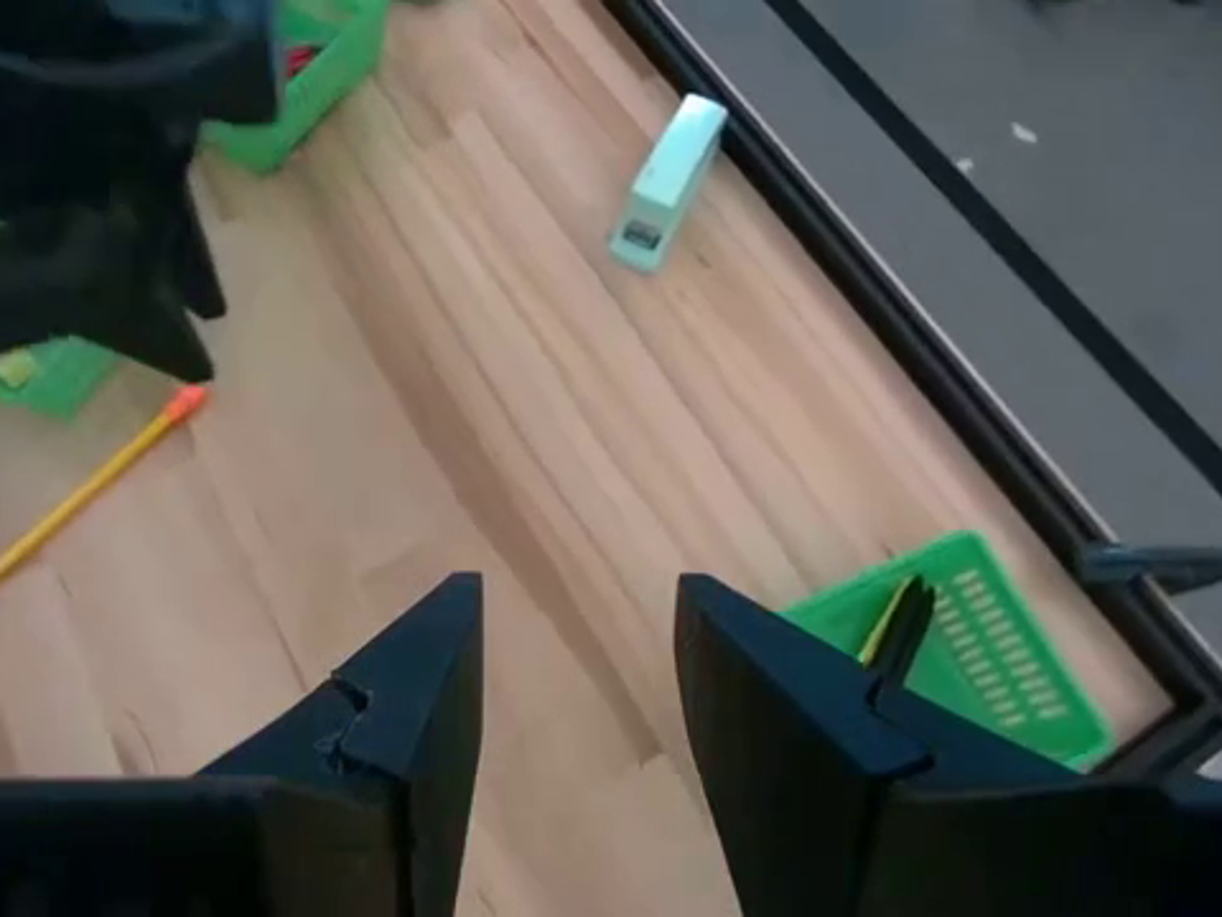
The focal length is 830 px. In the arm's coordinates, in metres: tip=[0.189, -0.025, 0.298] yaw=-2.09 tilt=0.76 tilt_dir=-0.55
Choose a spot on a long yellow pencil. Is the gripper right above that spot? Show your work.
Long yellow pencil: pixel (49, 520)
Going straight down, the gripper lands at: (510, 759)
Error right in the image ≈ -0.242 m
Error up in the image ≈ 0.114 m
Image right, in the arm's axes = (cos(yaw), sin(yaw)) = (cos(-2.09), sin(-2.09)) = (-0.496, -0.868)
Image up, in the arm's axes = (-sin(yaw), cos(yaw)) = (0.868, -0.496)
Move = error right * image right + error up * image up = -0.242 * (-0.496, -0.868) + 0.114 * (0.868, -0.496) = (0.219, 0.154) m
Goal = tip + move = (0.189, -0.025) + (0.219, 0.154) = (0.408, 0.129) m
Distance to move = sqrt(0.219^2 + 0.154^2) = 0.268 m
Lined up (within 0.02 m)? 0.268 >= 0.02, so no
